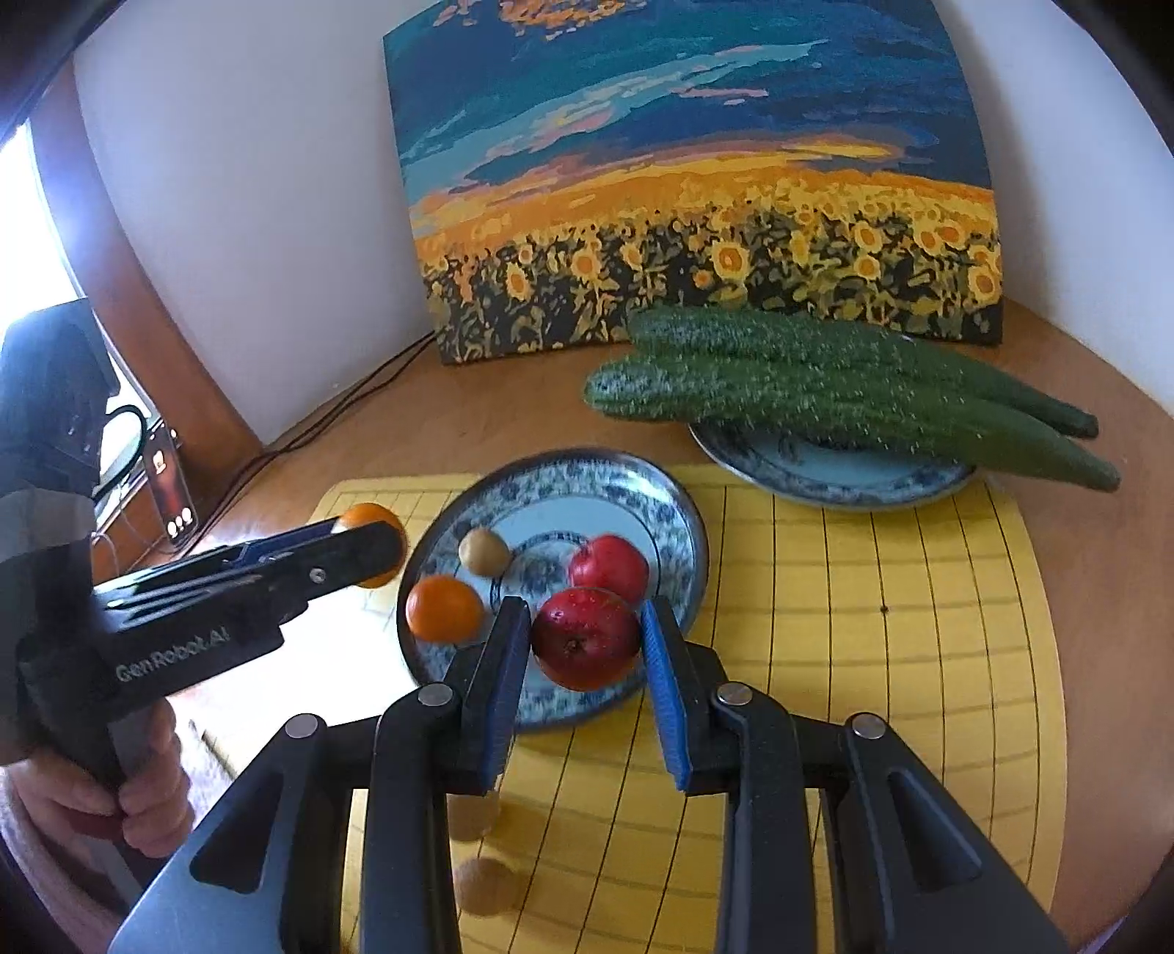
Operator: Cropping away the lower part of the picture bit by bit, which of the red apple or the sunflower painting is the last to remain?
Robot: the sunflower painting
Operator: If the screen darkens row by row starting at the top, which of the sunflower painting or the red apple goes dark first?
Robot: the sunflower painting
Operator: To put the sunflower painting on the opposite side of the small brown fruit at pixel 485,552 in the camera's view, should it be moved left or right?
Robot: left
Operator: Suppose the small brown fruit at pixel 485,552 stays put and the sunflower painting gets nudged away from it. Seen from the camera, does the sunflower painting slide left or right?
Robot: right
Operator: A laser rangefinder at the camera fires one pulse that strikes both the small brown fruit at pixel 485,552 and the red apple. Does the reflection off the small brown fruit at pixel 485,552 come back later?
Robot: yes
